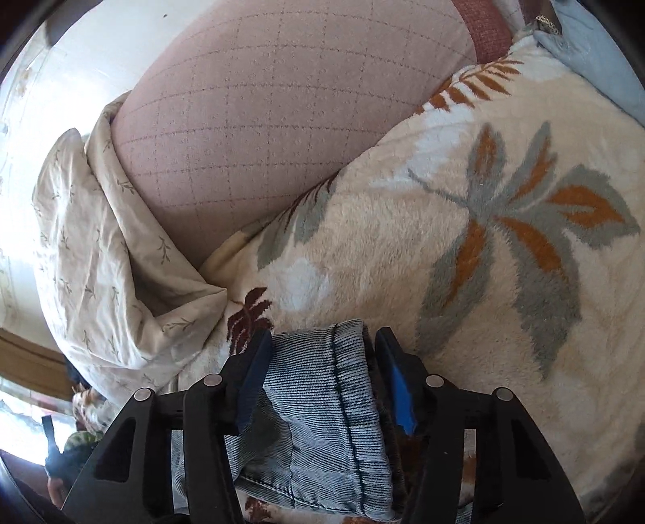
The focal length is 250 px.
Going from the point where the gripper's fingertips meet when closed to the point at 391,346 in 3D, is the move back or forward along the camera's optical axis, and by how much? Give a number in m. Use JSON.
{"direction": "back", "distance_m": 0.035}

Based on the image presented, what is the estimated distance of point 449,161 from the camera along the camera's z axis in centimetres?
12.6

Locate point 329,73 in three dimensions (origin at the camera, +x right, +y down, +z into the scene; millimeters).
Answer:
(6, -138, 135)

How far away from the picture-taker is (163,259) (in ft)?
0.584

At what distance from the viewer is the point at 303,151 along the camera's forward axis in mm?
179

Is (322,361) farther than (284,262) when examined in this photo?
No

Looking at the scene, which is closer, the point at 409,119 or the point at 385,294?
the point at 385,294

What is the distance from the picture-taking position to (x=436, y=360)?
0.320ft

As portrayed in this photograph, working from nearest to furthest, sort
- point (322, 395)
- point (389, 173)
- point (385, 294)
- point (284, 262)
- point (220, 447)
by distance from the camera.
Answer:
1. point (220, 447)
2. point (322, 395)
3. point (385, 294)
4. point (389, 173)
5. point (284, 262)

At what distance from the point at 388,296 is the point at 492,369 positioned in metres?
0.064

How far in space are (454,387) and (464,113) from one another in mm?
172

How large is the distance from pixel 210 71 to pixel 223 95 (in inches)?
0.95

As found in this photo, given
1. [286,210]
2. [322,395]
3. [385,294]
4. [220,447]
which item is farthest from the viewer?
[286,210]

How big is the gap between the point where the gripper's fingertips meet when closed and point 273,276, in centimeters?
7.1

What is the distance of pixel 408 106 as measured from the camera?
16.0 centimetres

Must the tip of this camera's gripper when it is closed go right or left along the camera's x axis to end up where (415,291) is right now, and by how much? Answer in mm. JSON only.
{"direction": "right", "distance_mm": 46}

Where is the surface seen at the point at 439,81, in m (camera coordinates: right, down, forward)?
(0.099, -0.155, 0.144)

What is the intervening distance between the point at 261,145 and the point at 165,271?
0.422 ft

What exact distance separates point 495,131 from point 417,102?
0.075 meters

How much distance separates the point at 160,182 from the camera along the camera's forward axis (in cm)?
17.0

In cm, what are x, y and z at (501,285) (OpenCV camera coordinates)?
(8.1, 0.8, 8.9)

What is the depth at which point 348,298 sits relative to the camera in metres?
0.138

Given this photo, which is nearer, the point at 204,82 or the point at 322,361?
the point at 322,361

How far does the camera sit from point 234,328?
0.185 meters

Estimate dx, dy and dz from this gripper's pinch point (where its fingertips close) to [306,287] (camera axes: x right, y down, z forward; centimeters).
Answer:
(-1.0, -2.4, 3.2)

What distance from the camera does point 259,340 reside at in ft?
0.343

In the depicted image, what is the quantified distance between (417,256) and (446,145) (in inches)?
3.16
